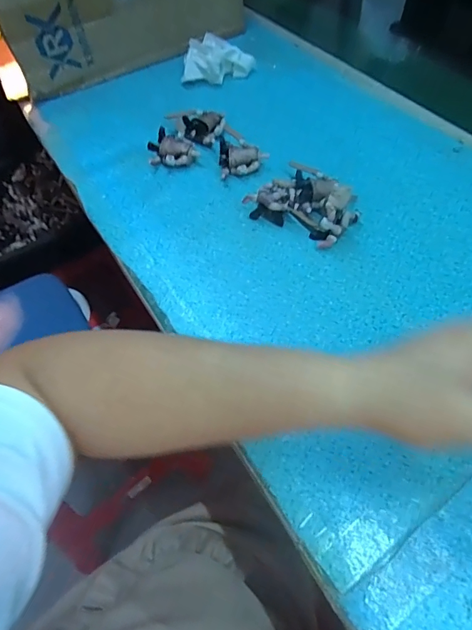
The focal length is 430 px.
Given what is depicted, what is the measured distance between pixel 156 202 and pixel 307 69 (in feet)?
1.125

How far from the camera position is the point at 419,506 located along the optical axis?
0.300 meters

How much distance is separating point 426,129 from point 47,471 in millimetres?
559

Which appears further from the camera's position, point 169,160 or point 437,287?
point 169,160

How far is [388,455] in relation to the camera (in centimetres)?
32.2

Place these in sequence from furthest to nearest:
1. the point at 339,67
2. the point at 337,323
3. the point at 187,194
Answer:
the point at 339,67 → the point at 187,194 → the point at 337,323

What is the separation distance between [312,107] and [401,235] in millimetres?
263

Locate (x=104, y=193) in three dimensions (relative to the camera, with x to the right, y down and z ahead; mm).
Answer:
(-159, -146, 518)

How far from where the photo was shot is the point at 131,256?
1.503 ft

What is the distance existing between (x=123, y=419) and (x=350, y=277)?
25.8cm

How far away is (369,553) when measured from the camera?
287 mm

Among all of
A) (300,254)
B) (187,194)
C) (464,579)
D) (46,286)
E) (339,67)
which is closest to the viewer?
(464,579)

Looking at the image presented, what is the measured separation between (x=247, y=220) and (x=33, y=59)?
0.403 metres

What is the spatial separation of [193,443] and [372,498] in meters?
0.137

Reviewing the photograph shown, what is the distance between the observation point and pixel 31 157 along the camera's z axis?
3.009 ft

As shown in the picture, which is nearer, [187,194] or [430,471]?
[430,471]

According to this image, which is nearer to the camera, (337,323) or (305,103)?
(337,323)

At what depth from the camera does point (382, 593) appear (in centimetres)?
27.3

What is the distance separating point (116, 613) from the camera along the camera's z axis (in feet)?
1.249

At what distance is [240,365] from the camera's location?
0.832ft

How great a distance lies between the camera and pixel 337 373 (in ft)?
0.793

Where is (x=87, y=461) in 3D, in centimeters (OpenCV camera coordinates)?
(-27.2, 27.0, 78.9)

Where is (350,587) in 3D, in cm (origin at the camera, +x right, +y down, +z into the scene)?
(7.4, 17.6, 27.7)
